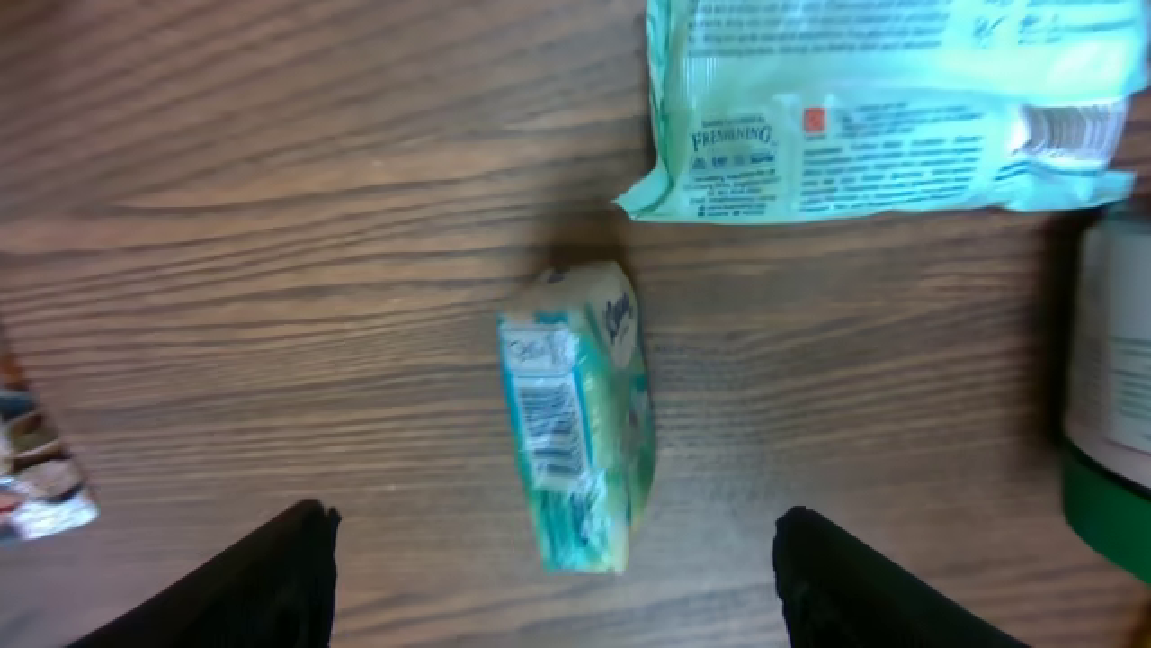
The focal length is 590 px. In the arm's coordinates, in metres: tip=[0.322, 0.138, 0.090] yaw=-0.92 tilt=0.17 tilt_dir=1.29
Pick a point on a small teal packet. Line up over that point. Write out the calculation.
Small teal packet: pixel (579, 418)
Going straight down, the gripper lands at: (591, 411)
Gap right in the picture ≈ -0.003 m
Gap up in the picture ≈ -0.003 m
Picture right, in the arm's axes = (cos(yaw), sin(yaw)) = (cos(-0.92), sin(-0.92)) = (0.606, -0.796)
Picture up, in the arm's axes = (-sin(yaw), cos(yaw)) = (0.796, 0.606)
Move = gap right · picture right + gap up · picture up = -0.003 · (0.606, -0.796) + (-0.003) · (0.796, 0.606) = (-0.004, 0.001) m
Goal = tip + move = (0.322, 0.138) + (-0.004, 0.001) = (0.318, 0.139) m
Distance to move = √((-0.004)² + 0.001²) = 0.004 m
Lined up before moving (within 0.02 m)? 0.004 < 0.02, so yes
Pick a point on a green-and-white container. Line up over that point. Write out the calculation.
Green-and-white container: pixel (1114, 324)
Going straight down, the gripper lands at: (591, 411)
Gap right in the picture ≈ 0.119 m
Gap up in the picture ≈ 0.023 m
Picture right, in the arm's axes = (cos(yaw), sin(yaw)) = (cos(-0.92), sin(-0.92)) = (0.606, -0.796)
Picture up, in the arm's axes = (-sin(yaw), cos(yaw)) = (0.796, 0.606)
Move = gap right · picture right + gap up · picture up = 0.119 · (0.606, -0.796) + 0.023 · (0.796, 0.606) = (0.090, -0.081) m
Goal = tip + move = (0.322, 0.138) + (0.090, -0.081) = (0.412, 0.057) m
Distance to move = √(0.090² + (-0.081)²) = 0.121 m
Lined up before moving (within 0.02 m)? 0.121 ≥ 0.02, so no
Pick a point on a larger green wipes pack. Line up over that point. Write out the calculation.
Larger green wipes pack: pixel (864, 108)
Going straight down, the gripper lands at: (591, 411)
Gap right in the picture ≈ 0.061 m
Gap up in the picture ≈ 0.070 m
Picture right, in the arm's axes = (cos(yaw), sin(yaw)) = (cos(-0.92), sin(-0.92)) = (0.606, -0.796)
Picture up, in the arm's axes = (-sin(yaw), cos(yaw)) = (0.796, 0.606)
Move = gap right · picture right + gap up · picture up = 0.061 · (0.606, -0.796) + 0.070 · (0.796, 0.606) = (0.093, -0.006) m
Goal = tip + move = (0.322, 0.138) + (0.093, -0.006) = (0.415, 0.132) m
Distance to move = √(0.093² + (-0.006)²) = 0.093 m
Lined up before moving (within 0.02 m)? 0.093 ≥ 0.02, so no
